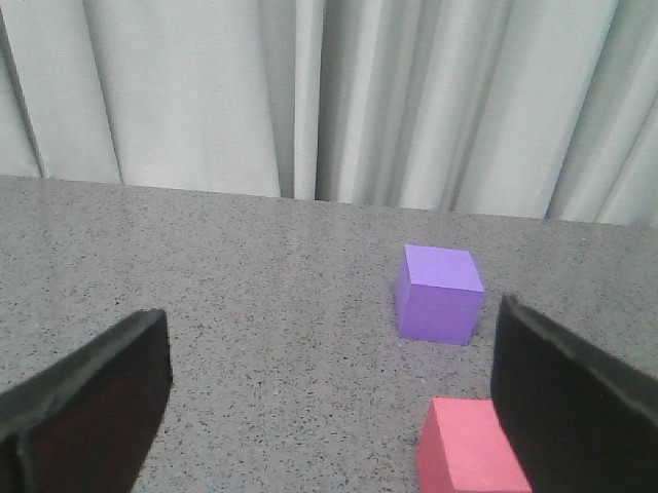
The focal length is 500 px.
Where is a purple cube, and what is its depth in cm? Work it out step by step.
Position in the image: (439, 292)
Edge pixels: (434, 341), (445, 248)
Apparent size = √((445 − 434)² + (341 − 248)²) = 94 px
Actual size ≈ 8.4 cm
Depth = focal length × actual size / apparent size = 500 × 8.4 / 94 = 44.7 cm
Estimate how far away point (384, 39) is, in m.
0.58
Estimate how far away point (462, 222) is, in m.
0.64
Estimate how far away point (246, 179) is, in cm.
63.7
